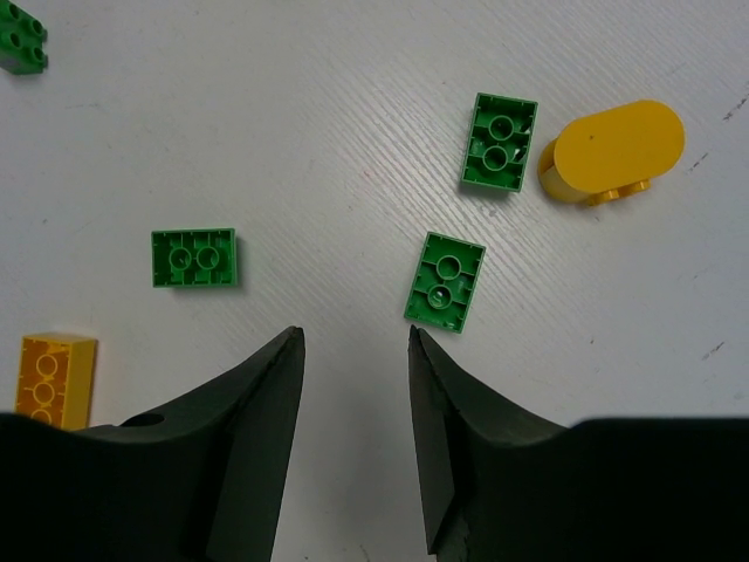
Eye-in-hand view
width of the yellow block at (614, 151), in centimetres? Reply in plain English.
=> Side to side, the width of the yellow block at (614, 151) is about 4.5 centimetres.
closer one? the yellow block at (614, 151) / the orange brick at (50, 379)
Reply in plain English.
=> Between the orange brick at (50, 379) and the yellow block at (614, 151), the nearer to the camera turns out to be the yellow block.
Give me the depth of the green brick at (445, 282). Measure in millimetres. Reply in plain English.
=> The green brick at (445, 282) appears at a camera distance of 245 millimetres.
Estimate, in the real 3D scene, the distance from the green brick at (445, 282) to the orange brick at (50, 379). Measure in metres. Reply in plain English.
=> As the crow flies, the green brick at (445, 282) to the orange brick at (50, 379) is 0.235 metres.
